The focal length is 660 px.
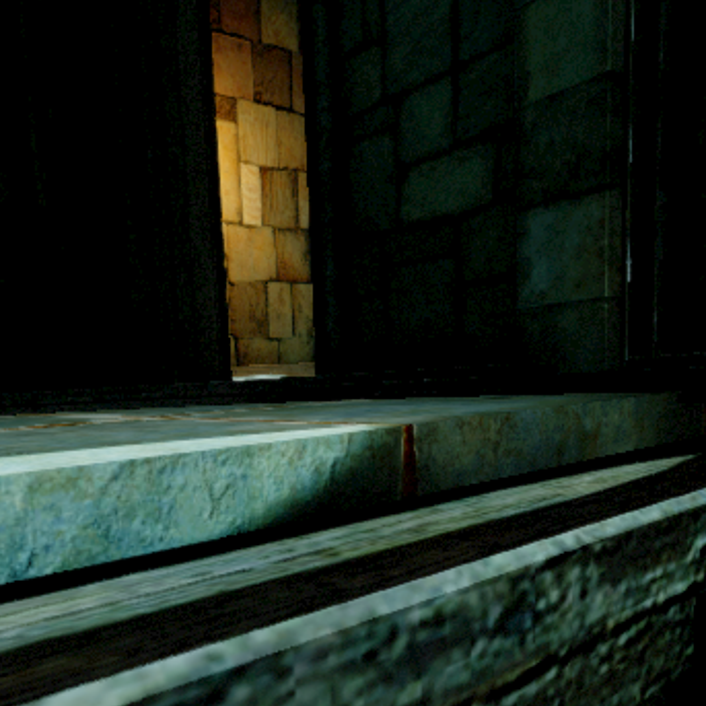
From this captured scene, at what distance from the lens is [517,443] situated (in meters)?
1.87

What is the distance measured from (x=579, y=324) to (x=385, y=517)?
5.71 ft

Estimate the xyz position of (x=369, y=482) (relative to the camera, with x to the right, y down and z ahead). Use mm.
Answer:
(35, 298, 1483)

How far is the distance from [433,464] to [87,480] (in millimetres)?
877

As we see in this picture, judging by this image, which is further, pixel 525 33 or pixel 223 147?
pixel 223 147

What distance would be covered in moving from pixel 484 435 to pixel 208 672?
4.01 feet

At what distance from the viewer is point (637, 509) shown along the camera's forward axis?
1376 mm

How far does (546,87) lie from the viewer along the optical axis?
2.97 metres

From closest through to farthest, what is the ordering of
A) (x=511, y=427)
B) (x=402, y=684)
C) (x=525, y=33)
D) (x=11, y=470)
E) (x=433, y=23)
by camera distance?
(x=402, y=684)
(x=11, y=470)
(x=511, y=427)
(x=525, y=33)
(x=433, y=23)

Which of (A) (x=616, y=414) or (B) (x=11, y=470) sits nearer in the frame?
(B) (x=11, y=470)

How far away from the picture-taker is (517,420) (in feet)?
6.16

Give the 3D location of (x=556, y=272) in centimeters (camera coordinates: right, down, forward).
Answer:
(80, -29, 291)

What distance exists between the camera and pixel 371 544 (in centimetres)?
113

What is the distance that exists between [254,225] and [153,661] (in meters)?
8.51

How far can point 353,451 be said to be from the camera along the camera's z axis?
145cm

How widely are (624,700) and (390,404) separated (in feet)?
4.98

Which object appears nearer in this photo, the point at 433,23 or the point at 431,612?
the point at 431,612

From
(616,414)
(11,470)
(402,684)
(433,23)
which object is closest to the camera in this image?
(402,684)

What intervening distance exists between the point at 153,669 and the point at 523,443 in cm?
143

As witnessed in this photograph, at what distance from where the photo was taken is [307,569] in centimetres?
99

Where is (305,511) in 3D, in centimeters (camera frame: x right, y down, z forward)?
(-10, 34, 135)

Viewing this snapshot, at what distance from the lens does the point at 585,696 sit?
1.19m

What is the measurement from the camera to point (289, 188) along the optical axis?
366 inches
